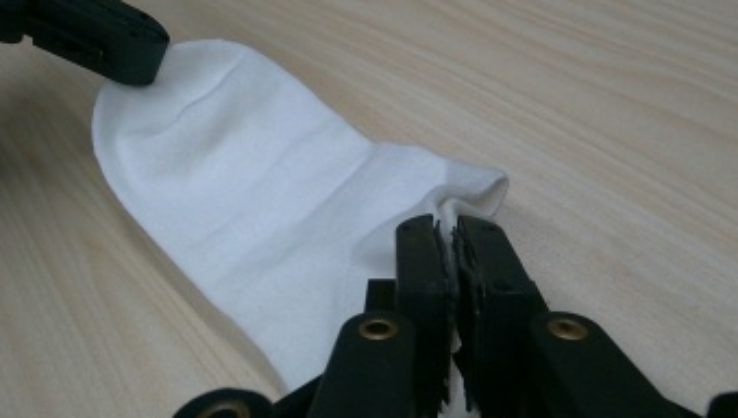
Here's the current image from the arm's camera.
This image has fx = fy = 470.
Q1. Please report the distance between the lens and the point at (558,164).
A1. ~16.7 cm

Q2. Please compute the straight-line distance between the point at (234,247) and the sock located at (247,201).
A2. ~1.9 cm

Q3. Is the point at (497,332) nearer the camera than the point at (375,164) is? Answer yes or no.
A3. yes

